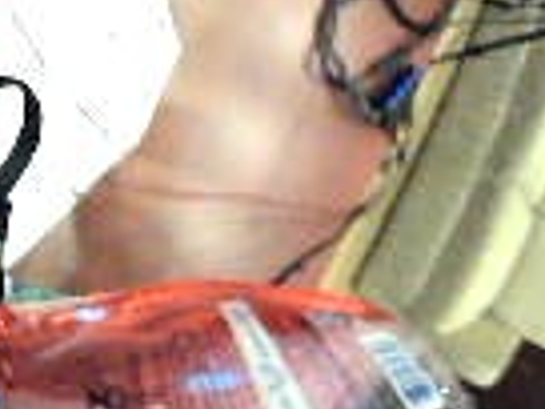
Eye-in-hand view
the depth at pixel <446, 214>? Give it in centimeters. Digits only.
97.4
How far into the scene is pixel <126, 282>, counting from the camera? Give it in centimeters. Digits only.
32.4
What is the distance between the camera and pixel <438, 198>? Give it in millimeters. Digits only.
1010
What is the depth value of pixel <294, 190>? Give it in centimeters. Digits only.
36.5
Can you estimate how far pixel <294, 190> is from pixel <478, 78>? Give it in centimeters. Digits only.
103.7
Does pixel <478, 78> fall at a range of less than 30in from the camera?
No.
